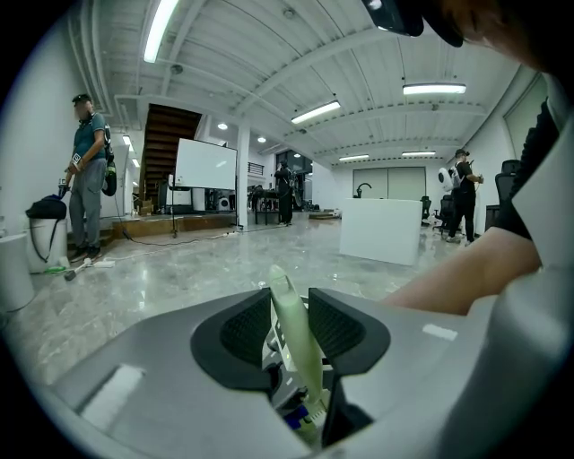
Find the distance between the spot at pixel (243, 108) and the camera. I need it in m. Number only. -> 2.33
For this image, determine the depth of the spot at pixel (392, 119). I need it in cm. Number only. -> 236
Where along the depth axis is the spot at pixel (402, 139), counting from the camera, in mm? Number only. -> 3083
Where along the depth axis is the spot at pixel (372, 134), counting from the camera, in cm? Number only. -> 328
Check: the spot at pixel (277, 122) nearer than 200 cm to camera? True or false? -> False.
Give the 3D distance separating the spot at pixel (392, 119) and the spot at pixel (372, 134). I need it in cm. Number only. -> 92
